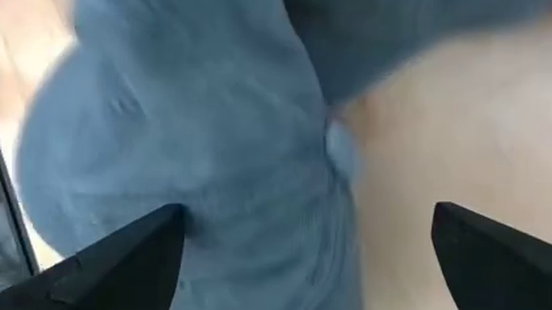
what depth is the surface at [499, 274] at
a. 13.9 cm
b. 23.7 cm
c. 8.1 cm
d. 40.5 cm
c. 8.1 cm
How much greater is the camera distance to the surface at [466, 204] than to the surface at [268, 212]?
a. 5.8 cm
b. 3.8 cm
a. 5.8 cm
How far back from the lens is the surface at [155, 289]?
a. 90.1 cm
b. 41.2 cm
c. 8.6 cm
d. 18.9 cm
c. 8.6 cm
